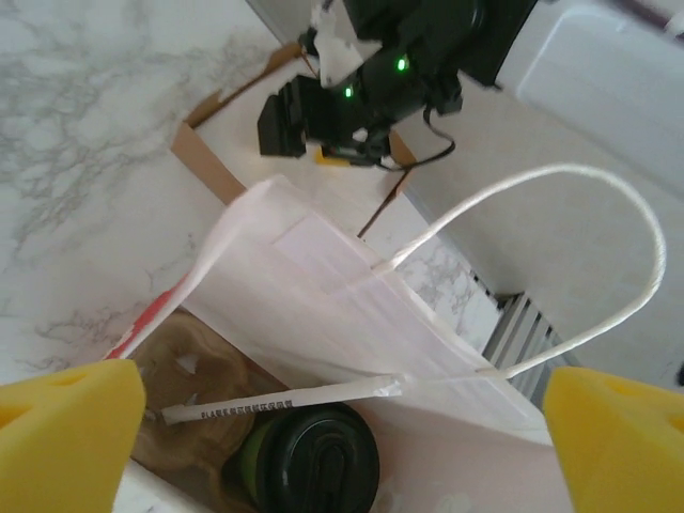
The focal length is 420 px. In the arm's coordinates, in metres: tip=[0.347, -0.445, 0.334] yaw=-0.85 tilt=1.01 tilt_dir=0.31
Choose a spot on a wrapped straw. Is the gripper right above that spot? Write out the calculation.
Wrapped straw: pixel (274, 403)
Going straight down, the gripper lands at: (146, 405)
Error right in the image ≈ 0.066 m
Error up in the image ≈ 0.001 m
Image right, in the arm's axes = (cos(yaw), sin(yaw)) = (cos(-0.85), sin(-0.85)) = (0.660, -0.751)
Image up, in the arm's axes = (-sin(yaw), cos(yaw)) = (0.751, 0.660)
Move = error right × image right + error up × image up = 0.066 × (0.660, -0.751) + 0.001 × (0.751, 0.660) = (0.044, -0.049) m
Target = tip + move = (0.347, -0.445) + (0.044, -0.049) = (0.391, -0.494) m
Length of the move = √(0.044² + (-0.049)²) = 0.066 m
Lined up (within 0.02 m)? 0.066 ≥ 0.02, so no
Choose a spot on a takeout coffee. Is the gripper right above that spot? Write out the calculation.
Takeout coffee: pixel (311, 462)
Going straight down, the gripper lands at: (146, 405)
Error right in the image ≈ 0.086 m
Error up in the image ≈ -0.034 m
Image right, in the arm's axes = (cos(yaw), sin(yaw)) = (cos(-0.85), sin(-0.85)) = (0.660, -0.751)
Image up, in the arm's axes = (-sin(yaw), cos(yaw)) = (0.751, 0.660)
Move = error right × image right + error up × image up = 0.086 × (0.660, -0.751) + (-0.034) × (0.751, 0.660) = (0.031, -0.087) m
Target = tip + move = (0.347, -0.445) + (0.031, -0.087) = (0.378, -0.532) m
Length of the move = √(0.031² + (-0.087)²) = 0.092 m
Lined up (within 0.02 m)? 0.092 ≥ 0.02, so no
